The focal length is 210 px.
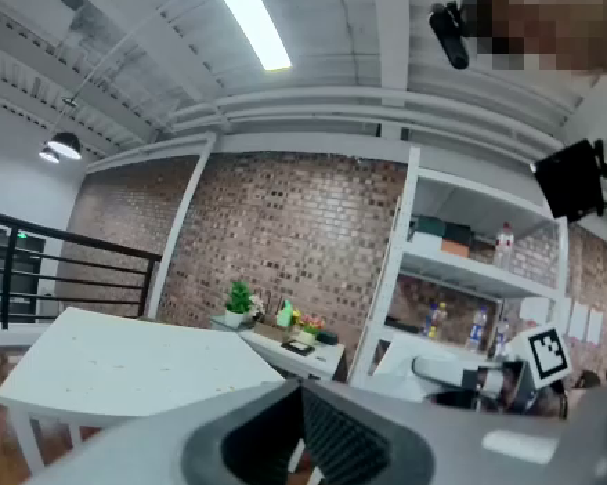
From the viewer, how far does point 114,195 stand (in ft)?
9.933

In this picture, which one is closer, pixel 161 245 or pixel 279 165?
pixel 279 165

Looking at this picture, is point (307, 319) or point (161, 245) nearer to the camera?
point (307, 319)

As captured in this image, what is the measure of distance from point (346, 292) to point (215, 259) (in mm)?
1303

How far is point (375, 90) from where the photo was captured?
1359 millimetres

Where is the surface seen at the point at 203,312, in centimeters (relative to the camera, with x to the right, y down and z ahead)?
(-98.5, 68.1, 184.2)

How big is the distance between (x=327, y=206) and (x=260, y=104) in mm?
1430

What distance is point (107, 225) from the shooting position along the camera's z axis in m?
2.847

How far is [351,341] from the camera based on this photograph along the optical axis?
1.437 meters

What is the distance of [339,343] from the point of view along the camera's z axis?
4.769ft

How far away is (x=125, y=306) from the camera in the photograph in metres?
2.218

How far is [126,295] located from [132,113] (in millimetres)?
2817

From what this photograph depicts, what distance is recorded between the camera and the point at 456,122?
1.298 meters

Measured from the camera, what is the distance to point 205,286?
6.284ft

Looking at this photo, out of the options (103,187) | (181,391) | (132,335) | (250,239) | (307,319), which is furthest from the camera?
(103,187)

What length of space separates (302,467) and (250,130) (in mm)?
3119

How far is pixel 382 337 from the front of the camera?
851mm

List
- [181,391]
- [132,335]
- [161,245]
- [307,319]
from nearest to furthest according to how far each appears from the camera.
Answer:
1. [181,391]
2. [132,335]
3. [307,319]
4. [161,245]

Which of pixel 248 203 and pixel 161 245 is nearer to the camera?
pixel 248 203

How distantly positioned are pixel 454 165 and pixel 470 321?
4.389ft

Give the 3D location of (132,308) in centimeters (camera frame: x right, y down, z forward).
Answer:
(-229.3, 82.2, 217.6)

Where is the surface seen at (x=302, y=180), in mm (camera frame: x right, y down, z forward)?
(-10, -582, 1943)

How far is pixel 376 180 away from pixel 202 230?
1.789 m
